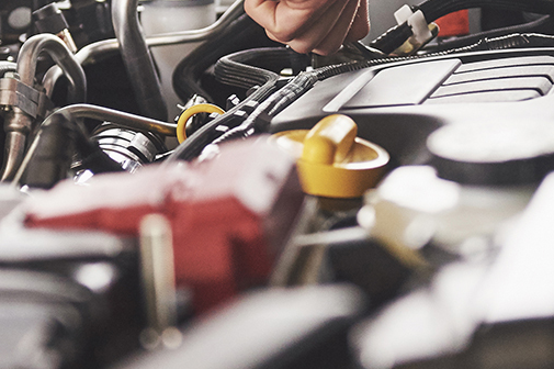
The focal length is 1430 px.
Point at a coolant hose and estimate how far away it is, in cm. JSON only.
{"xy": [132, 17], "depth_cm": 102.1}
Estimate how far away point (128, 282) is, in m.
0.634
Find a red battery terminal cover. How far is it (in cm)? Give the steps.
Position in the image: (200, 213)
Endpoints: (25, 208), (295, 216)
Size in pixels = sqrt((295 - 25)^2 + (216 - 208)^2) = 270 px
Actual size ≈ 12.3 cm
Distance from the camera = focal length * actual size / size in pixels = 1430 * 12.3 / 270 = 65.1 cm
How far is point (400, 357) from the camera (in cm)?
59.5
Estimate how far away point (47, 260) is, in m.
0.628
